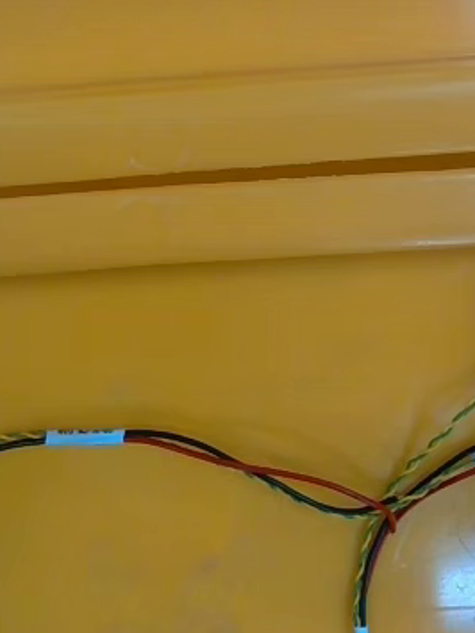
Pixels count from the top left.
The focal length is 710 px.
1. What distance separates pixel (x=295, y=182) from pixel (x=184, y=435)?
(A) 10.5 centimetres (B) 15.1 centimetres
A
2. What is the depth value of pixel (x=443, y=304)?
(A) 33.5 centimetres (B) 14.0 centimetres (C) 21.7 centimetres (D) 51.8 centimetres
C
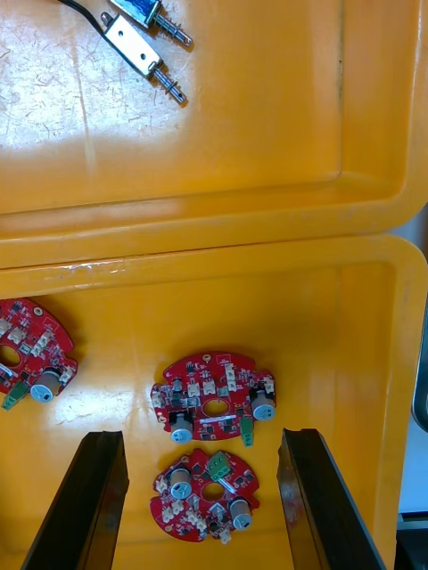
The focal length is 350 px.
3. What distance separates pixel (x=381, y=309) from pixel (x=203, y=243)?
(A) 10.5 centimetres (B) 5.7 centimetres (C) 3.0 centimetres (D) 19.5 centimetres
A
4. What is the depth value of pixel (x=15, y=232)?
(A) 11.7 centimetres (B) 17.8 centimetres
B
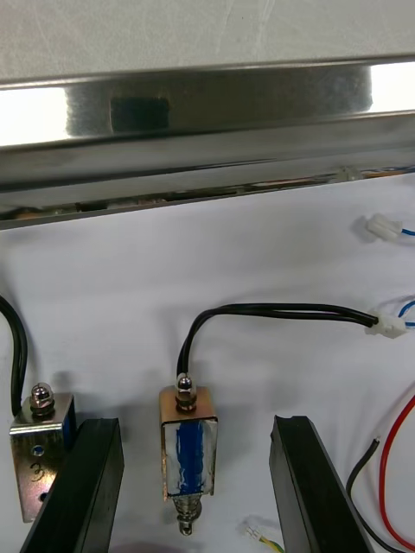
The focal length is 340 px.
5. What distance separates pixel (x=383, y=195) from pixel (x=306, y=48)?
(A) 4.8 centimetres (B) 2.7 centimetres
A
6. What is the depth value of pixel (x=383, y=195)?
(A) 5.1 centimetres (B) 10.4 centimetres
B
